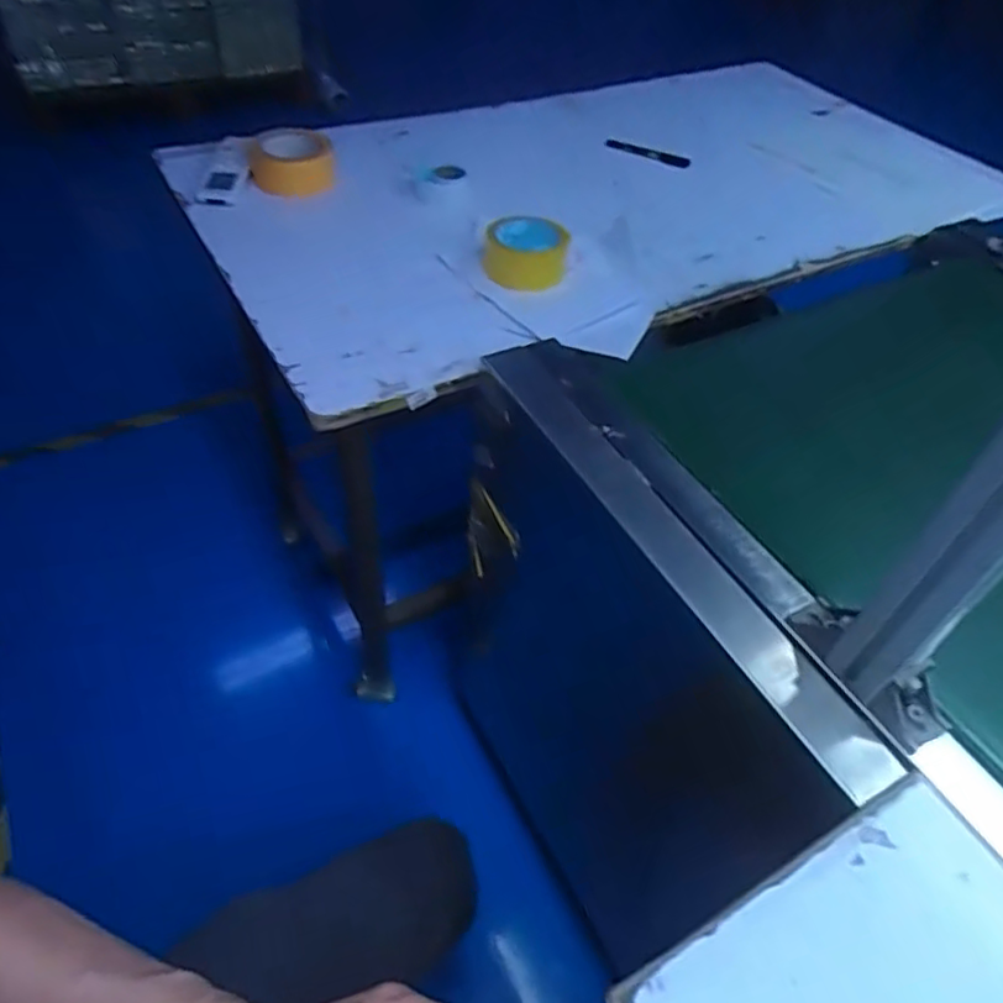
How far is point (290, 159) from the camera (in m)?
0.978
